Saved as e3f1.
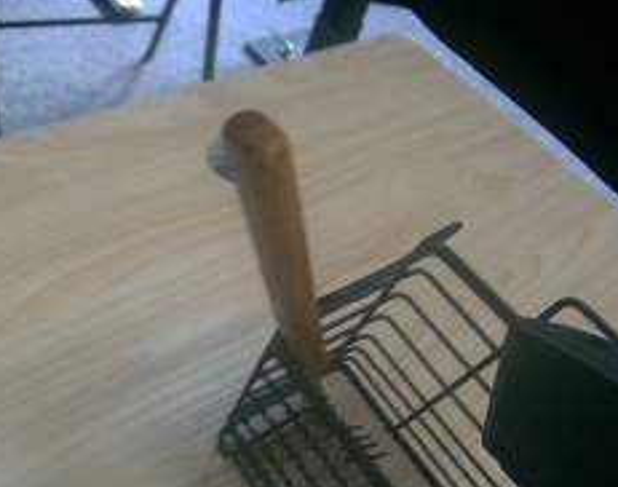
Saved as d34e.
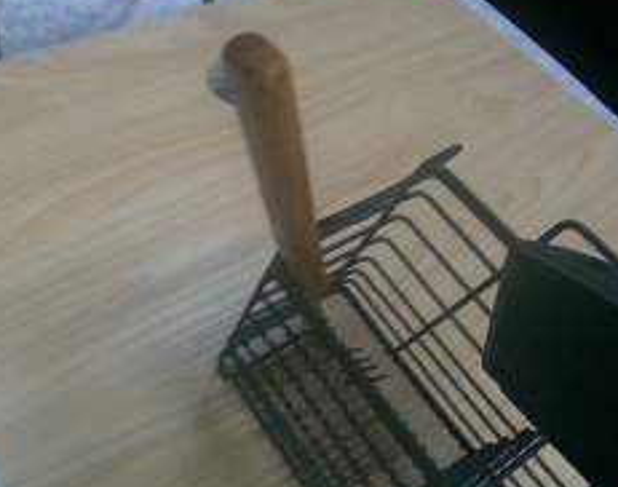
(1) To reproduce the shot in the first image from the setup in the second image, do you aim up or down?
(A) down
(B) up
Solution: B
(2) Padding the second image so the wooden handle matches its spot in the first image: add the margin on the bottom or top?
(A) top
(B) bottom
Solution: A
